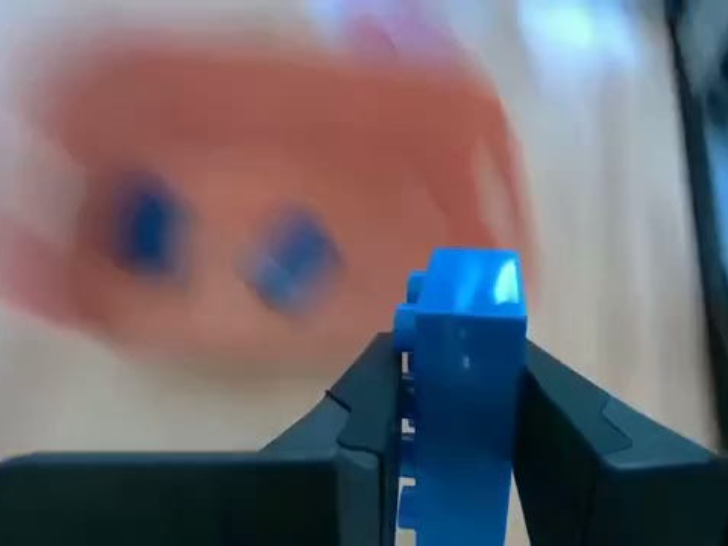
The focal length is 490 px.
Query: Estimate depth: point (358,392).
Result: 0.077 m.
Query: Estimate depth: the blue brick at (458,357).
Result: 0.081 m.
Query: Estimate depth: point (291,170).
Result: 0.391 m.
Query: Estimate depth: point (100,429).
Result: 0.313 m.
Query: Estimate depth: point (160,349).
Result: 0.334 m.
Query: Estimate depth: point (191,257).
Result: 0.361 m.
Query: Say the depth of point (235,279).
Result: 0.358 m.
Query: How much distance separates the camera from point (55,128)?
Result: 0.353 m.
